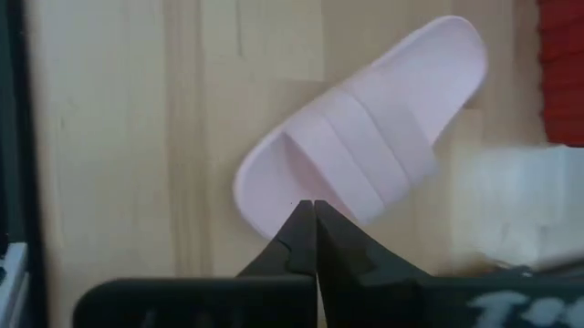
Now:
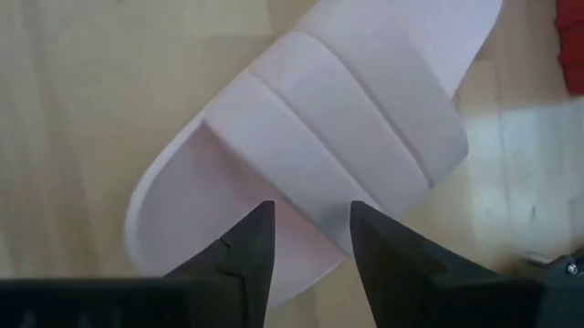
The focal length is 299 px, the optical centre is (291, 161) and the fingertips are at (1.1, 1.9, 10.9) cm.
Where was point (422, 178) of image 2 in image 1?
[406, 180]
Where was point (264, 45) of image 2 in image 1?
[319, 88]
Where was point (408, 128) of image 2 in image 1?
[401, 151]
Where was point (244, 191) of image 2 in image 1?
[302, 179]
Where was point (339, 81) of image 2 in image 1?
[363, 118]
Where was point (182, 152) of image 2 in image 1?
[270, 148]
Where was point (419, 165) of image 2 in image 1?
[404, 173]
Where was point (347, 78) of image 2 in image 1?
[366, 119]
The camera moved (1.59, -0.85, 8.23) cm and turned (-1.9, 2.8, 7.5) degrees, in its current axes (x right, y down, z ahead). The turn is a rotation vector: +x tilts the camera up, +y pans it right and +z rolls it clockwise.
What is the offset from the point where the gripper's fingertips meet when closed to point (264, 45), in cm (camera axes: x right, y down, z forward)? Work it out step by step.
Same point in image 1: (319, 88)
Lens distortion: small
With the camera's turn undone = (319, 88) rotated by (1.9, -2.8, -7.5) degrees = (294, 76)
Shift in y = 76 − 45 = 31 px
Pixels from centre = 76 − 161 = -85 px
Depth = (focal length × move down − pixels from centre × move ahead) ÷ shift = (299 × (-0.85) − (-85) × 8.23) ÷ 31 = (-254.15 − (-699.55)) ÷ 31 = 445.4 ÷ 31 = 14.4 cm
Right of the camera = (x − centre x) × depth ÷ focal length = (264 − 291) × 14.4 ÷ 299 = -1.3 cm
Down from the camera = (y − centre y) × depth ÷ focal length = (45 − 161) × 14.4 ÷ 299 = -5.6 cm
From the fingertips = (right, down, depth) − fingertips = (-1.3, -5.6, 14.4) − (1.1, 1.9, 10.9) = (-2.4, -7.5, 3.5) cm
Between the fingers? no
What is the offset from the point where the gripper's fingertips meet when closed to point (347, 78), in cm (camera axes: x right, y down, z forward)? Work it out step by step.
Same point in image 1: (366, 119)
Lens distortion: small
With the camera's turn undone = (366, 119) rotated by (1.9, -2.8, -7.5) degrees = (344, 101)
Shift in y = 101 − 78 = 23 px
Pixels from centre = 101 − 161 = -60 px
Depth = (focal length × move down − pixels from centre × move ahead) ÷ shift = (299 × (-0.85) − (-60) × 8.23) ÷ 23 = (-254.15 − (-493.8)) ÷ 23 = 239.65 ÷ 23 = 10.4 cm
Right of the camera = (x − centre x) × depth ÷ focal length = (347 − 291) × 10.4 ÷ 299 = 1.9 cm
Down from the camera = (y − centre y) × depth ÷ focal length = (78 − 161) × 10.4 ÷ 299 = -2.9 cm
From the fingertips = (right, down, depth) − fingertips = (1.9, -2.9, 10.4) − (1.1, 1.9, 10.9) = (0.8, -4.8, -0.5) cm
Between the fingers? no
